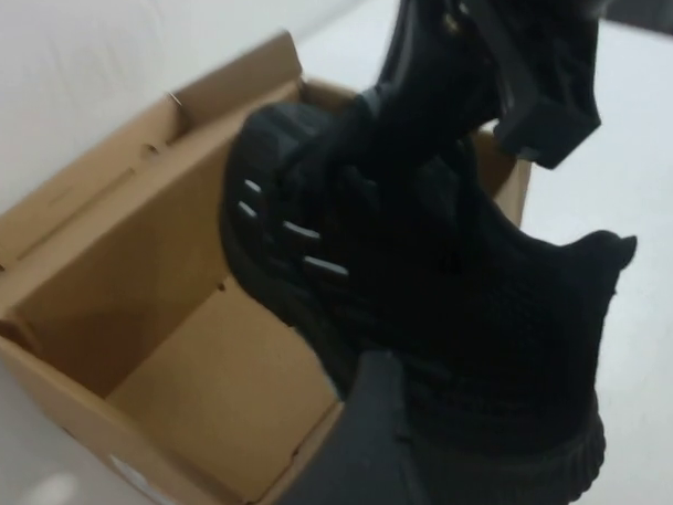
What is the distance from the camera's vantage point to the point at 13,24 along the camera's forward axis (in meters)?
0.610

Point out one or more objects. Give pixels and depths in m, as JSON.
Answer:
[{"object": "box", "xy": [107, 283], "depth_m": 0.490}, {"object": "shoe", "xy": [461, 307], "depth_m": 0.245}]

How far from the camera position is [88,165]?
2.302 feet

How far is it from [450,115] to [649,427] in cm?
32.6

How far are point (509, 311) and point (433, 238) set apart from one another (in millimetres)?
39

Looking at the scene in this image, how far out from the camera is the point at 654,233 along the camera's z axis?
1.909 ft

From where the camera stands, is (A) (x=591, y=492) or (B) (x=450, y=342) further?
(A) (x=591, y=492)

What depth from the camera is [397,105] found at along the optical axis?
23.7cm

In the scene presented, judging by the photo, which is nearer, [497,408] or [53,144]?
[497,408]

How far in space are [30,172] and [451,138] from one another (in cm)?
56.2

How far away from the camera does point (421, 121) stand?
0.786ft

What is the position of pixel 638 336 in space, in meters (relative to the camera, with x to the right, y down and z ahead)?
(0.228, 0.064, 0.509)

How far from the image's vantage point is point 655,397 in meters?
0.472

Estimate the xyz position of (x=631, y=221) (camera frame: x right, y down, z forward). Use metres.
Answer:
(0.259, -0.027, 0.594)

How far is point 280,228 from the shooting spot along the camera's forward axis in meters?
0.286

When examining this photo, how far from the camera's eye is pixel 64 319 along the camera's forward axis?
0.467 metres

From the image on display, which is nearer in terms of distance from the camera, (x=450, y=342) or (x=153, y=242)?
(x=450, y=342)

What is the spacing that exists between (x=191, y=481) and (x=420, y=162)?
19.2cm
